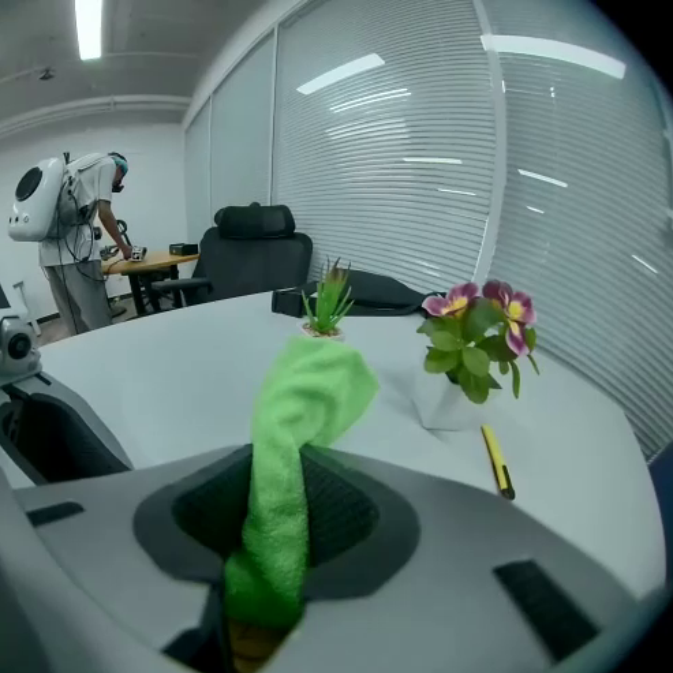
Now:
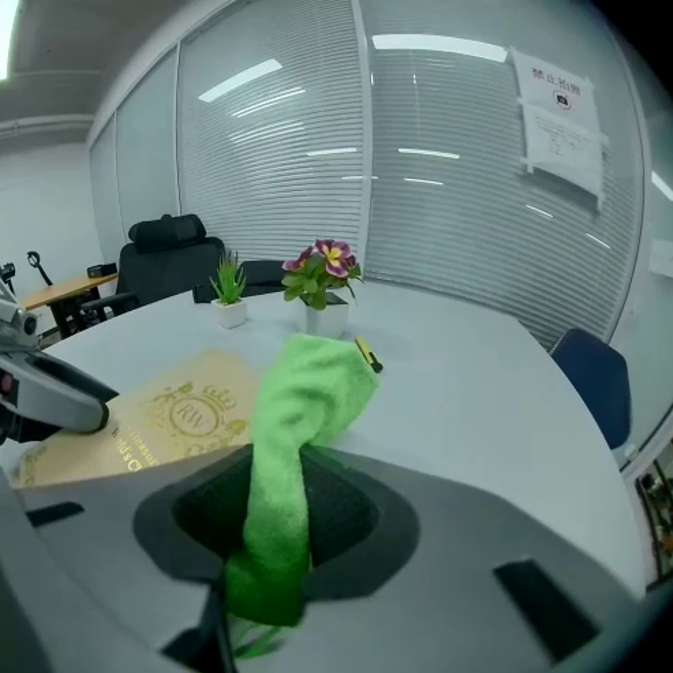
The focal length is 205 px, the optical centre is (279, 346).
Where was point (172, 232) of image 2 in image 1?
[259, 222]
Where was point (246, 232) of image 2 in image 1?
[338, 234]
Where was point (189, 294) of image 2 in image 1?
[266, 297]
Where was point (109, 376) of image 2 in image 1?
[147, 398]
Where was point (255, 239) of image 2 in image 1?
[347, 243]
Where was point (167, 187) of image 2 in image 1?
[259, 174]
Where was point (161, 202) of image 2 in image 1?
[252, 189]
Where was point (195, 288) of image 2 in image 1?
[277, 293]
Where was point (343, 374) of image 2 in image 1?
moved
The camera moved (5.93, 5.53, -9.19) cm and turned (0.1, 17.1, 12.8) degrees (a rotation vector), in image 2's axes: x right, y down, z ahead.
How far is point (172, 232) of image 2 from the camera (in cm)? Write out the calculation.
In image 1: (259, 222)
Lens distortion: too large to triangulate
Estimated depth ≈ 90.5 cm
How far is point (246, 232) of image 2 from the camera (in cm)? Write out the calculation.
In image 1: (338, 234)
Lens distortion: too large to triangulate
Estimated depth ≈ 92.0 cm
